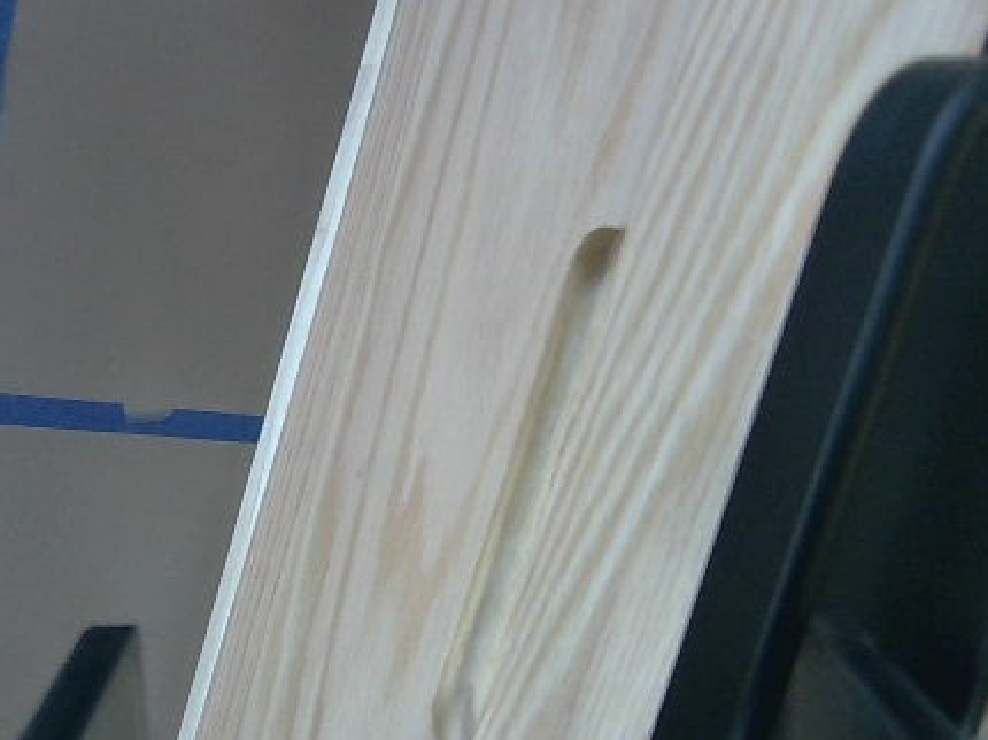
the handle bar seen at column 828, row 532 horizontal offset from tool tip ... Right by 43 mm.
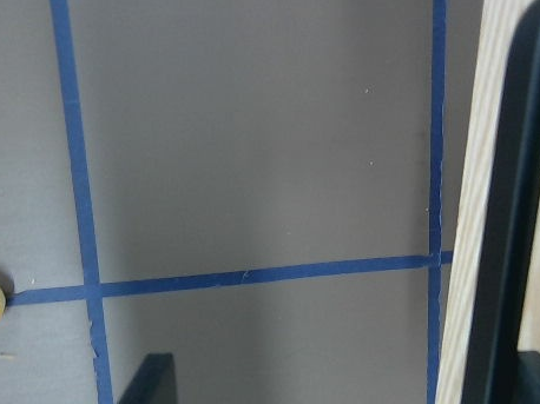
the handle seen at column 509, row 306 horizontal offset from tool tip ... Right by 39 mm.
